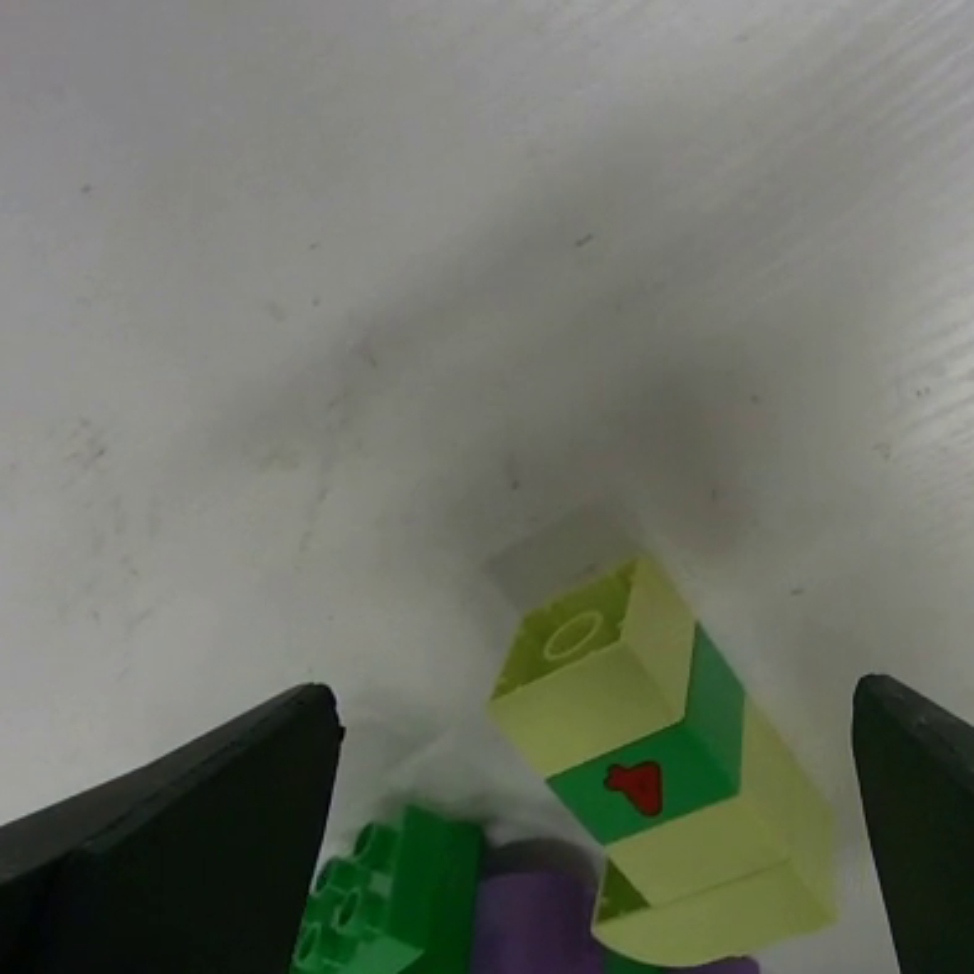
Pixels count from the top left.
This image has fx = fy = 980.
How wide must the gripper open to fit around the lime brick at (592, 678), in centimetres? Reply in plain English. A gripper closing on the lime brick at (592, 678) needs an opening of about 4.2 centimetres.
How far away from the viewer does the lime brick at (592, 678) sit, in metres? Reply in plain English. Measured from the camera, the lime brick at (592, 678) is 0.170 metres away.
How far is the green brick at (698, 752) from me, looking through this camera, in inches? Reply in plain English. Looking through the camera, the green brick at (698, 752) is about 6.9 inches away.
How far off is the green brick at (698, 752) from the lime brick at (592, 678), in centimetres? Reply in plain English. The green brick at (698, 752) lies at a distance from the lime brick at (592, 678) of about 2.4 centimetres.
